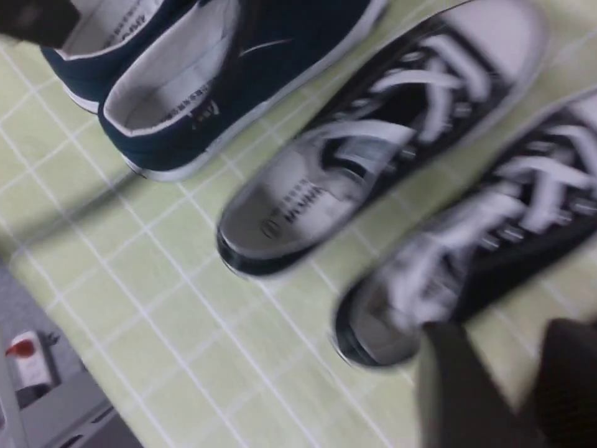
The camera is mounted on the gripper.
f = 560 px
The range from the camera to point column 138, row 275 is 43.3 centimetres.
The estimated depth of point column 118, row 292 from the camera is 42.9 centimetres.
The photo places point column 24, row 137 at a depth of 45.9 centimetres.
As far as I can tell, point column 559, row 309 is 40.4 centimetres from the camera.
